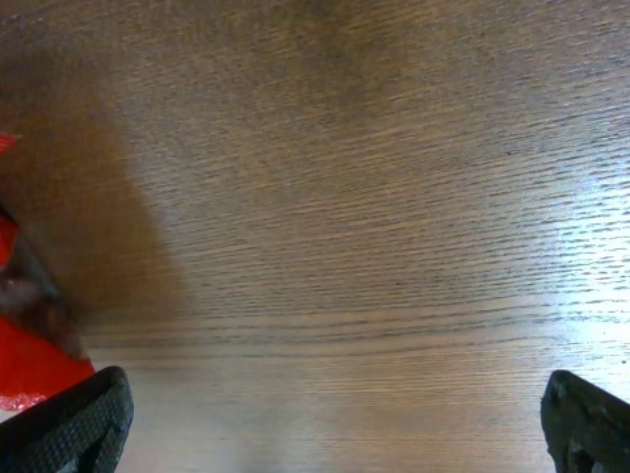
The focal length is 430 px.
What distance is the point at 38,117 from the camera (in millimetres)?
166

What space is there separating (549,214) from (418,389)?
0.359ft

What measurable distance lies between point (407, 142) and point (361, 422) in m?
0.162

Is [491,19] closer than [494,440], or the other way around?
[491,19]

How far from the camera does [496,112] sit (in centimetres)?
12.9

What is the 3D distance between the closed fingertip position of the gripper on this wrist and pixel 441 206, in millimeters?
82

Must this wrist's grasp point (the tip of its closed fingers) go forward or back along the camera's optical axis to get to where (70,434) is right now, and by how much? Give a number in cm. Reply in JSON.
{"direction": "back", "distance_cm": 1.9}

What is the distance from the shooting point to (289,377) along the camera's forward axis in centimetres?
22.3

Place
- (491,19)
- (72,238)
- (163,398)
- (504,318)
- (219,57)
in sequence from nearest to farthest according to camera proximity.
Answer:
1. (491,19)
2. (219,57)
3. (504,318)
4. (72,238)
5. (163,398)

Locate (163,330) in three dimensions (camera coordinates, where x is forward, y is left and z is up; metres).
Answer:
(0.222, 0.078, -0.048)

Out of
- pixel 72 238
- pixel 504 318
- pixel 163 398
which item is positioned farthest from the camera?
pixel 163 398

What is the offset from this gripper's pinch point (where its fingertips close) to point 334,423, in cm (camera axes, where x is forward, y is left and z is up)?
(14.4, -0.7, -7.1)

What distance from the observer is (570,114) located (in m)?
0.124

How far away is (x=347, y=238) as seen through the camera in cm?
16.7

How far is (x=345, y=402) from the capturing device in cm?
22.6

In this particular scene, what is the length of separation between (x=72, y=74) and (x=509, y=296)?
18.2 centimetres

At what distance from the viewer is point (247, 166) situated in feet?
0.520

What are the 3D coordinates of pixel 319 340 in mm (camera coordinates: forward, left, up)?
(203, -2, -50)

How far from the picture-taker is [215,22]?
132 millimetres

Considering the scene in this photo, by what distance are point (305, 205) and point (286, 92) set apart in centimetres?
4.2

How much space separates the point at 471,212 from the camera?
0.490 ft

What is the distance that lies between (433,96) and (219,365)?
0.571 feet

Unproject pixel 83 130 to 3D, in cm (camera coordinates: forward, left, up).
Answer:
(16.5, 8.8, 4.0)

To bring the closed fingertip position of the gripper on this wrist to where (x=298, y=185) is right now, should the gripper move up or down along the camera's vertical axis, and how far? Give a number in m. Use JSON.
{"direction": "up", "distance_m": 0.053}

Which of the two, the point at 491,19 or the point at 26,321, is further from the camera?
the point at 26,321
